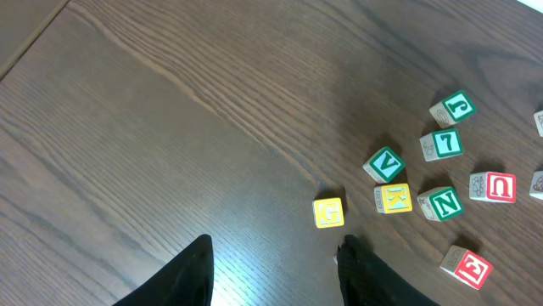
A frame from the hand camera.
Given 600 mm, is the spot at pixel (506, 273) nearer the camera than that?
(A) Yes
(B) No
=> (A) Yes
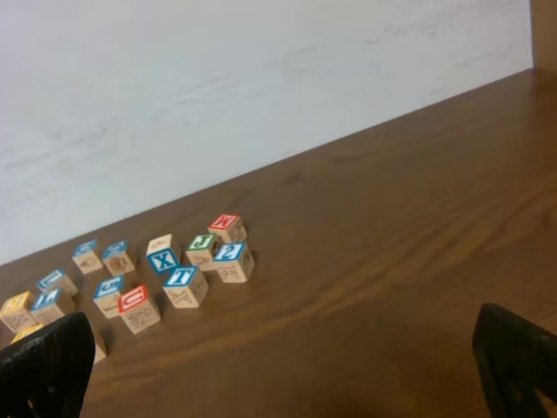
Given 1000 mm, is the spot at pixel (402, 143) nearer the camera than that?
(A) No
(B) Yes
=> (B) Yes
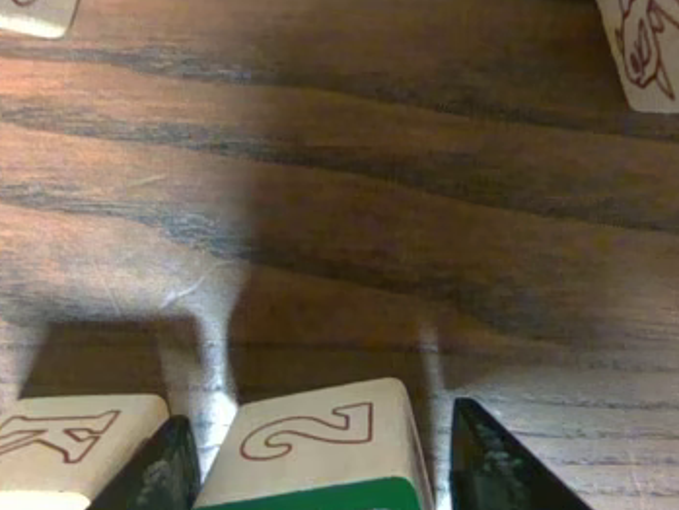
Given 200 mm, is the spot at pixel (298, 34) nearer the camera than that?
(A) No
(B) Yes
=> (B) Yes
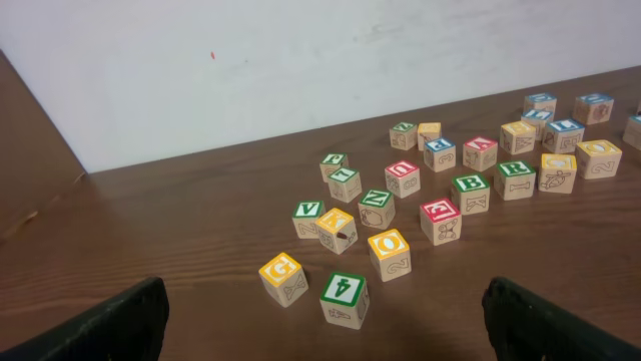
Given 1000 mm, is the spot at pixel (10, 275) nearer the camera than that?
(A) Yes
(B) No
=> (A) Yes
